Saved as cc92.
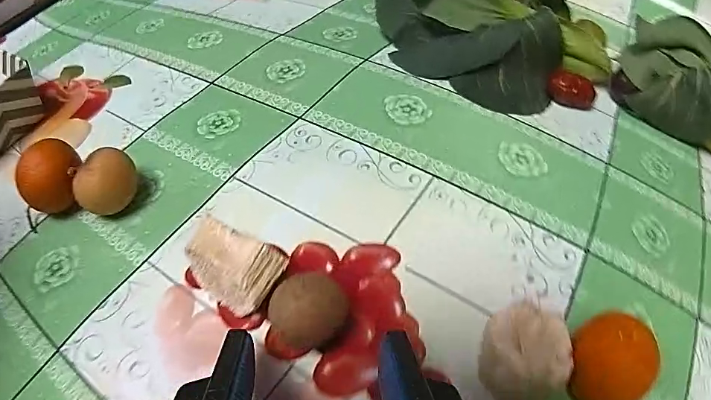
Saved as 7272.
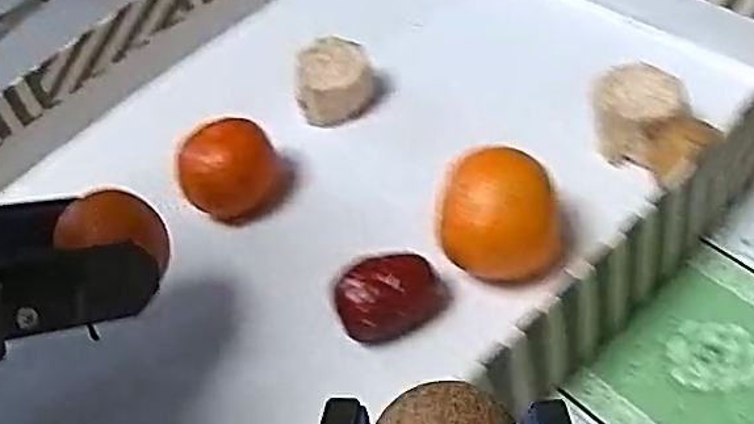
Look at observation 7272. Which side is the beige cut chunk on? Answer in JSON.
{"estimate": "right"}

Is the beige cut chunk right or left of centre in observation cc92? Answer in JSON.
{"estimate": "left"}

